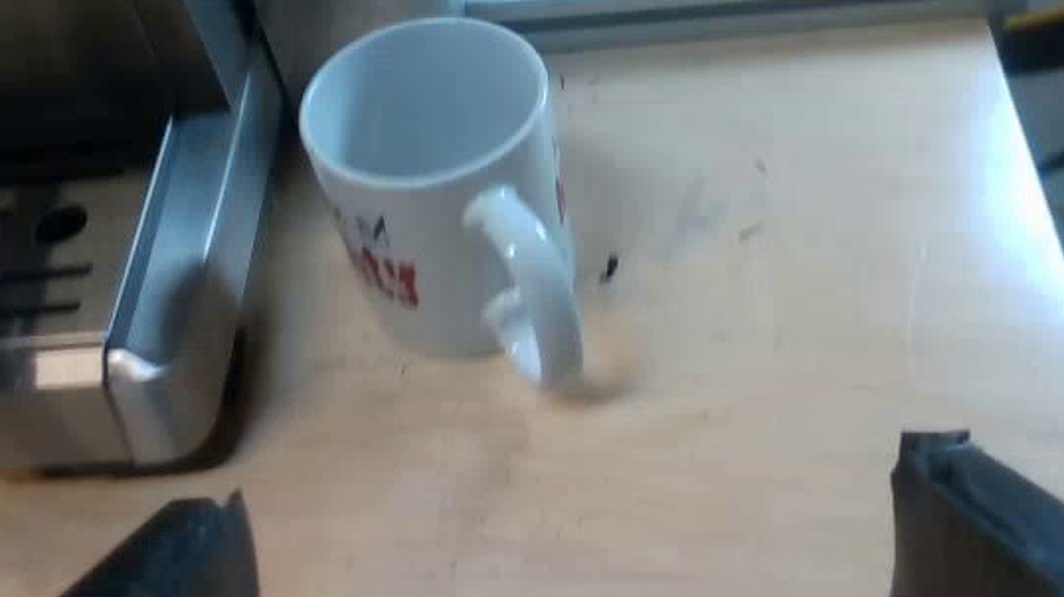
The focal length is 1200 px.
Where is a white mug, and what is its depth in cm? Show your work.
Position in the image: (426, 119)
Edges: (412, 23), (460, 355)
Size in the image = sqrt((460 - 412)^2 + (355 - 23)^2) = 335 px
Actual size ≈ 11.7 cm
Depth = focal length * actual size / size in the image = 1200 * 11.7 / 335 = 41.9 cm
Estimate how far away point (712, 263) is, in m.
0.45
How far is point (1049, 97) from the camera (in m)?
1.50
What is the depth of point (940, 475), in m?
0.10
